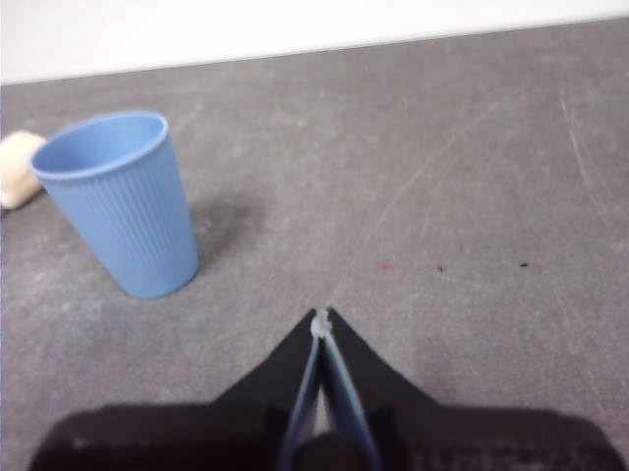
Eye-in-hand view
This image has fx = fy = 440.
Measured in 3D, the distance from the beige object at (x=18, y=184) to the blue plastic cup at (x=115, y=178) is 26.0cm.
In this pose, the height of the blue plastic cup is 10.6cm.
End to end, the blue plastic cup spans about 12.4cm.
